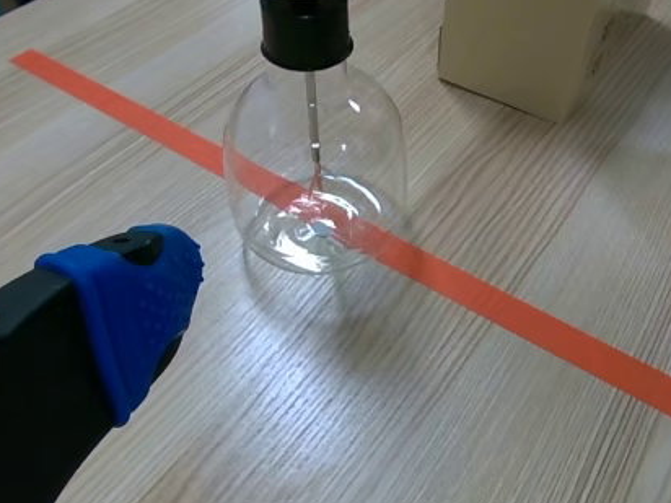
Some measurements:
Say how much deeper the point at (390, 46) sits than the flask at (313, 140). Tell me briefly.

By about 18.7 cm.

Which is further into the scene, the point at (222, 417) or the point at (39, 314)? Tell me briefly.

The point at (222, 417) sits farther back.

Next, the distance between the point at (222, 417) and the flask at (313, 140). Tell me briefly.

13.3 cm

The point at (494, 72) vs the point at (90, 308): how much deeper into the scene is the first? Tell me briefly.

Close to 32.8 cm.

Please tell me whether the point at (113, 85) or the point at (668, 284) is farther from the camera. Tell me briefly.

That's the point at (113, 85).

